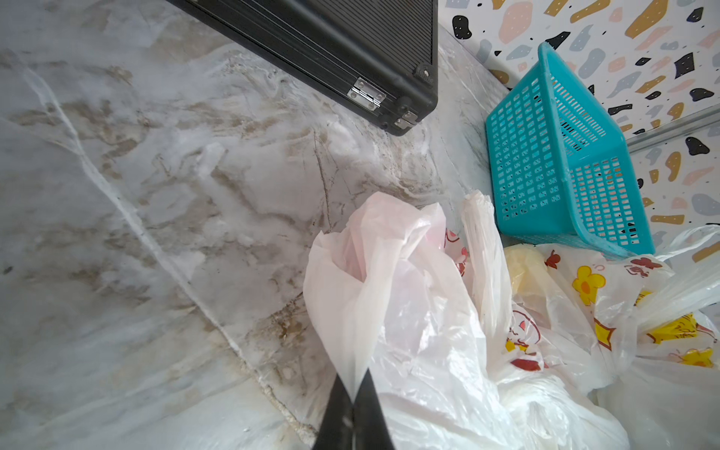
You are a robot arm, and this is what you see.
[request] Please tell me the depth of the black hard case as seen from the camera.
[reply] about 0.204 m
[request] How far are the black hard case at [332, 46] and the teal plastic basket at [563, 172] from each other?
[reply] about 0.269 m
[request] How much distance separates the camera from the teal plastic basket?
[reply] about 0.277 m
